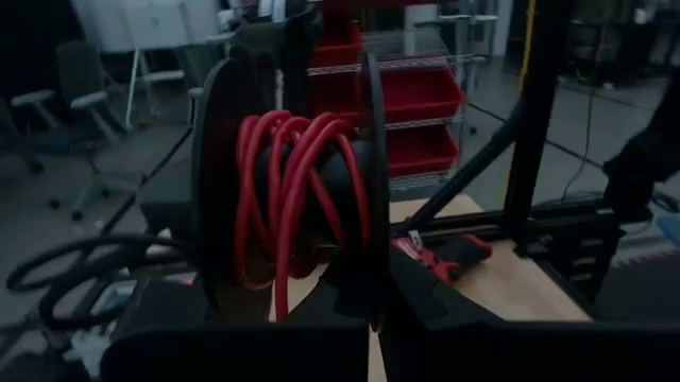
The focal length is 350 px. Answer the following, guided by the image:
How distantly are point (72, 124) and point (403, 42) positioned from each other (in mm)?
2508

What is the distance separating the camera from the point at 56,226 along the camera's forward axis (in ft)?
7.892

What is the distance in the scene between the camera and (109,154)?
357.8 cm

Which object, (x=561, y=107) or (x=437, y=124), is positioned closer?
(x=437, y=124)

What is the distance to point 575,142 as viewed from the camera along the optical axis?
3.015 m

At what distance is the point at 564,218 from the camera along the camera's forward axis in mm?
658

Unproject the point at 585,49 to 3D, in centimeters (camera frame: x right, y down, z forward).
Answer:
(336.9, -200.1, 469.8)

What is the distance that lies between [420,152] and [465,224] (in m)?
1.489

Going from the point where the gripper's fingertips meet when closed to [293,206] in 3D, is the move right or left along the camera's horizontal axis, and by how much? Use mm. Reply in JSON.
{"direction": "left", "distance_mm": 23}

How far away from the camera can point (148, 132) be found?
4.258 m

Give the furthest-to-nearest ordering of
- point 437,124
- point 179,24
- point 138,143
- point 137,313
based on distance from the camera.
point 179,24
point 138,143
point 437,124
point 137,313

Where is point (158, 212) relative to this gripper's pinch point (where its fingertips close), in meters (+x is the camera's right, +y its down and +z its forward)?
(-0.122, -0.008, 0.099)

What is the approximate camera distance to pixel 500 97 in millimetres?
4333

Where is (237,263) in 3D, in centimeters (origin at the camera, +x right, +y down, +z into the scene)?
(-3.0, 2.0, 9.9)

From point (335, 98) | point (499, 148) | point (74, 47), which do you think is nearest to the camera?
point (499, 148)

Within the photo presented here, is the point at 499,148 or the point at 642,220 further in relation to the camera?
the point at 642,220

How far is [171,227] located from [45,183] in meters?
3.882

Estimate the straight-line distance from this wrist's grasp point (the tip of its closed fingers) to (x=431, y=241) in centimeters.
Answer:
52.1

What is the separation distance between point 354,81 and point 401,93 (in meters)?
0.298

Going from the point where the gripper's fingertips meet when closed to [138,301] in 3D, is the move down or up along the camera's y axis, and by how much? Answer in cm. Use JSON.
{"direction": "down", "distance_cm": 3.3}

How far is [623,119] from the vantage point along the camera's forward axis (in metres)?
3.505

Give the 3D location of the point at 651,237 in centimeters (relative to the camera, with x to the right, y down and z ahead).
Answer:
(167.3, 23.4, 183.7)

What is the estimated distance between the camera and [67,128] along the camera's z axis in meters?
2.539

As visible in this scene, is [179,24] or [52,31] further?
[179,24]

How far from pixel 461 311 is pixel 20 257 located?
2865 millimetres

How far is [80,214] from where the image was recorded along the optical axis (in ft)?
8.264

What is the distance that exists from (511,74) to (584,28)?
102.5 cm
